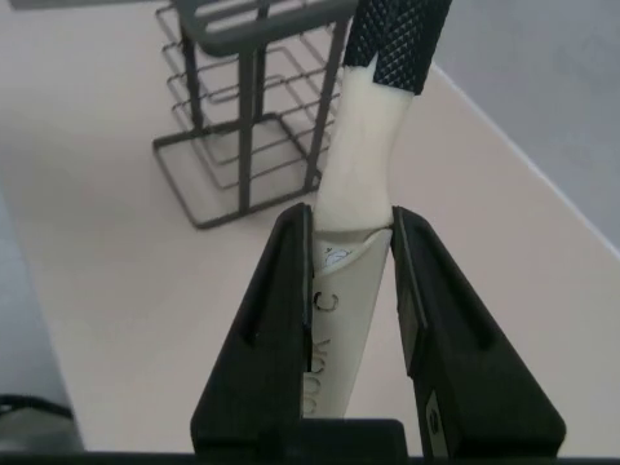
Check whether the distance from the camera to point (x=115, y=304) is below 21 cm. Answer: Nope.
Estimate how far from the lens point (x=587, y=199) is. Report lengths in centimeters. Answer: Roughly 52.0 cm.
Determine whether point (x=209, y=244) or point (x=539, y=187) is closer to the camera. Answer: Point (x=209, y=244).
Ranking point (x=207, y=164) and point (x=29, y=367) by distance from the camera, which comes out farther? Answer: Point (x=29, y=367).
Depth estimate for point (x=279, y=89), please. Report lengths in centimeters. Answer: Roughly 58.4 cm.
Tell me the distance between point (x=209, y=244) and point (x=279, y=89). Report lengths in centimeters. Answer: Roughly 27.2 cm.
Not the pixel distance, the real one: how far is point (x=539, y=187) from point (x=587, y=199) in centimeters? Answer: Roughly 6.2 cm.
